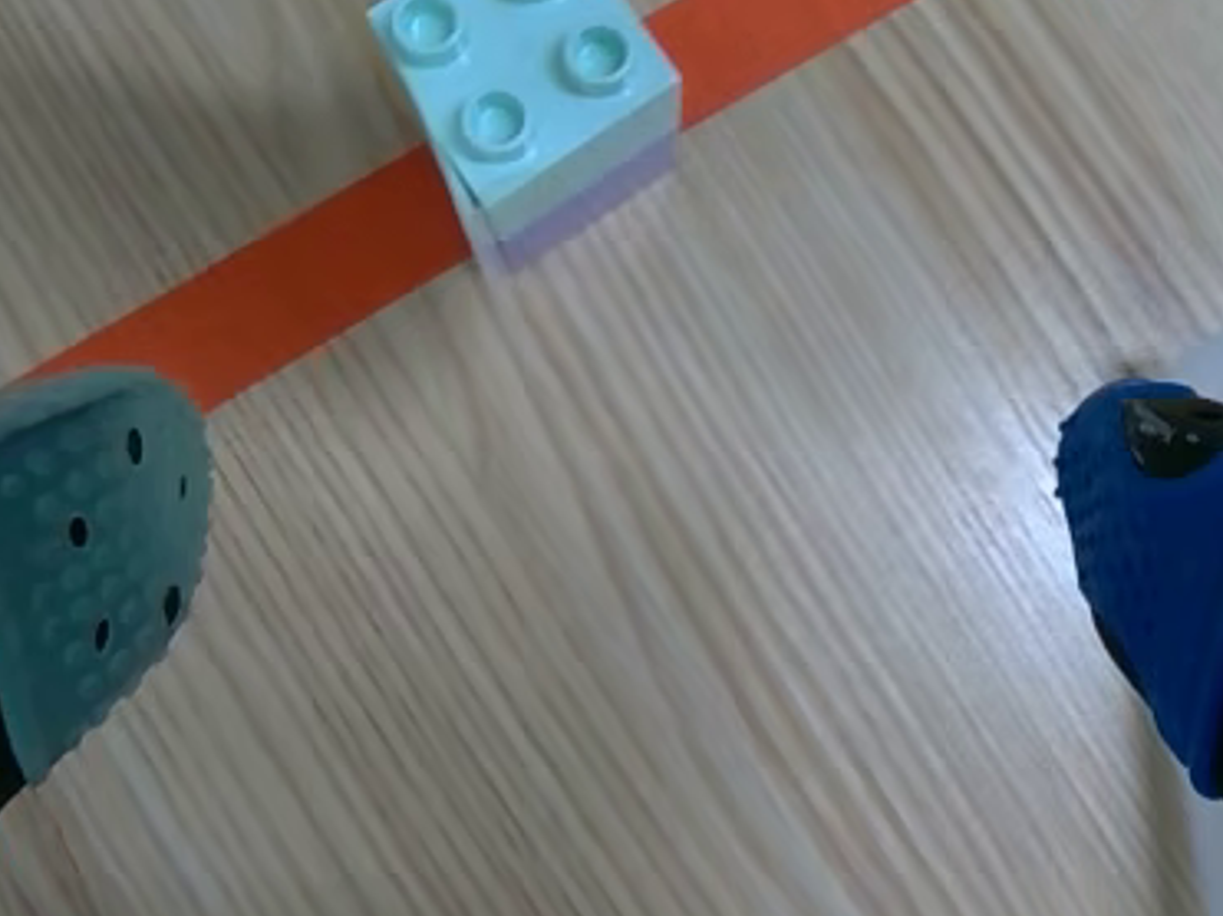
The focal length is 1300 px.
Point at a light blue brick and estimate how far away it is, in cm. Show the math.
Pixel: (532, 77)
Edges: (426, 131), (628, 6)
Span in pixels = √((628 - 426)² + (131 - 6)²) = 238 px
Actual span ≈ 3.1 cm
Distance from the camera = focal length × actual span / span in pixels = 1300 × 3.1 / 238 = 16.9 cm
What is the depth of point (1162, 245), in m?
0.22
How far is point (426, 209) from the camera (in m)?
0.21
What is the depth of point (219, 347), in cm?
20.3
